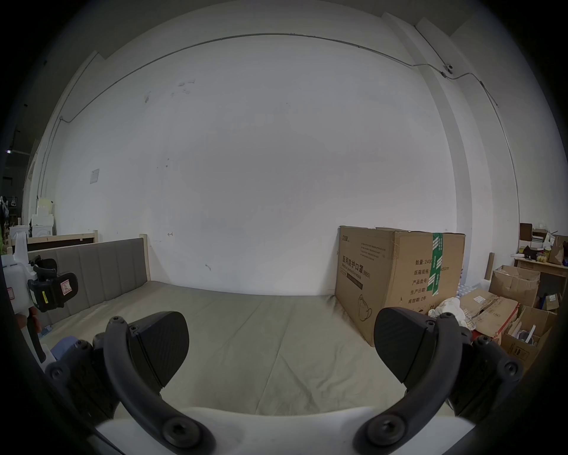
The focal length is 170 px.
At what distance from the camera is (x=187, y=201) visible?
3.617 ft

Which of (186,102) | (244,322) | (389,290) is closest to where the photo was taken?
(389,290)

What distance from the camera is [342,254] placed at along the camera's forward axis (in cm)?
106.0

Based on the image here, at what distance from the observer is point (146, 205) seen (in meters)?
1.09

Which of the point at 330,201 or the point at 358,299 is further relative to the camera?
the point at 330,201

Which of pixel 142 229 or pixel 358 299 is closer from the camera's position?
pixel 358 299

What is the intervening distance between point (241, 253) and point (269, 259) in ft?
0.64

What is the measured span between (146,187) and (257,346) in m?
1.44

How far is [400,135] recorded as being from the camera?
1112 millimetres

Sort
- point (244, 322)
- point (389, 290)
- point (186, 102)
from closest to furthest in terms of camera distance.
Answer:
point (389, 290)
point (244, 322)
point (186, 102)

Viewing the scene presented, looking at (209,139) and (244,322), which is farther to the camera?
(209,139)

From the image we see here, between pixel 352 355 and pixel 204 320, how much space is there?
701 millimetres

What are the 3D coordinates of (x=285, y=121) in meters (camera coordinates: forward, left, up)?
(1.098, -0.012, 0.793)

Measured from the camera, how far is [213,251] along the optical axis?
1118 millimetres

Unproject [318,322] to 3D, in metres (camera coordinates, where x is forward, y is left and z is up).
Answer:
(0.769, -0.178, -0.486)

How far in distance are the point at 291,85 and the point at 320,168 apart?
31.89 inches

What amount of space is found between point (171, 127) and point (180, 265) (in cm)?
117.0

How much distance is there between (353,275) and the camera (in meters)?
0.85

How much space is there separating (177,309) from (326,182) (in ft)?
4.07

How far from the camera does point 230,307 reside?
87.9 centimetres

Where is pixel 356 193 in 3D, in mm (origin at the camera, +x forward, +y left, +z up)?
(1124, -520, 247)

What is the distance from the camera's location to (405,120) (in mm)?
1107

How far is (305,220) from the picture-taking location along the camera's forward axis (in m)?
1.12
